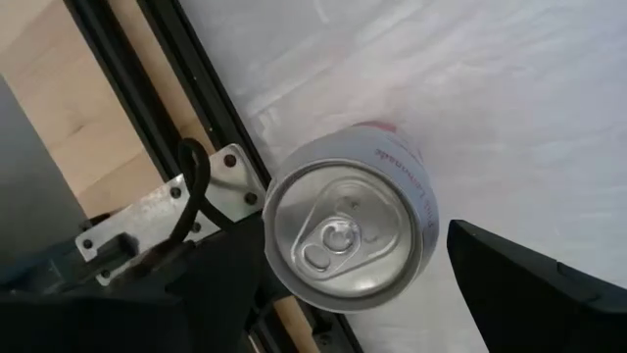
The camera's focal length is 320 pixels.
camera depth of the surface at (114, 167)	0.272 m
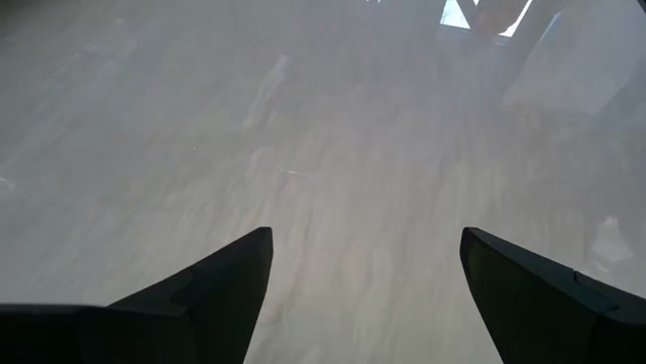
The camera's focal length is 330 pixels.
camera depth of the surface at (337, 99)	0.223 m
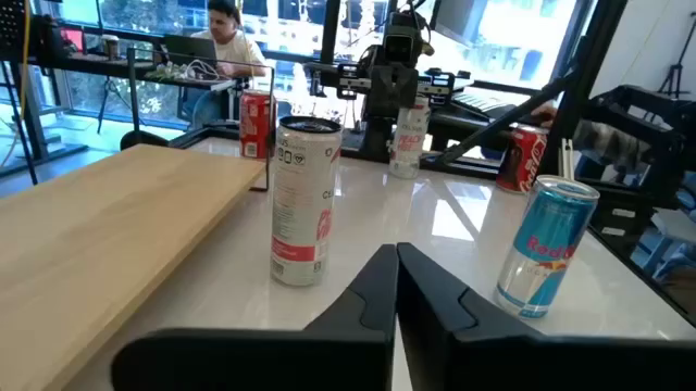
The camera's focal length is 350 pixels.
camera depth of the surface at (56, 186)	0.377 m
